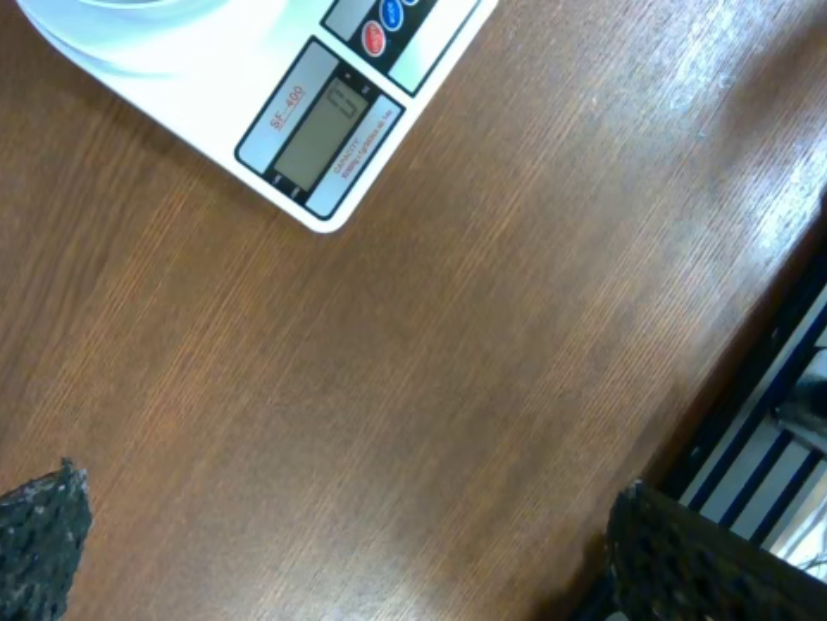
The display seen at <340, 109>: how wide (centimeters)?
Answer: 2.0 cm
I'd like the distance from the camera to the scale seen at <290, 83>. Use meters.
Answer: 0.263 m
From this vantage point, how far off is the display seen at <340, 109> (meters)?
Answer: 0.269 m
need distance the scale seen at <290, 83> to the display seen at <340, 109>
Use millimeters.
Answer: 26 mm
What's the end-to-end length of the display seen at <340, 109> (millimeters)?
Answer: 52 mm
